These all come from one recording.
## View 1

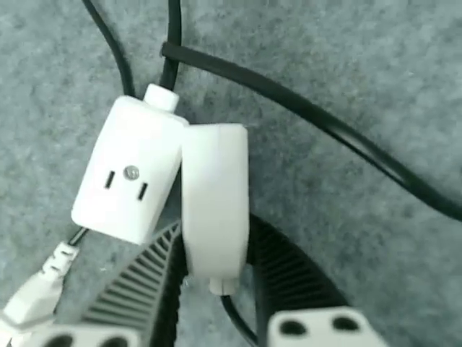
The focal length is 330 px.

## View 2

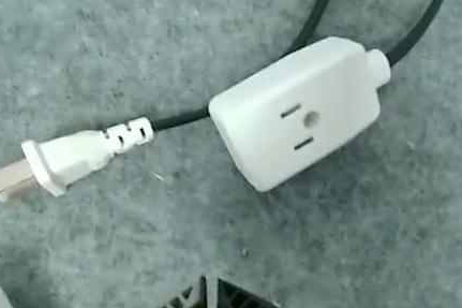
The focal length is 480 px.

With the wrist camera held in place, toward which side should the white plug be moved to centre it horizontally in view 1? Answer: Right.
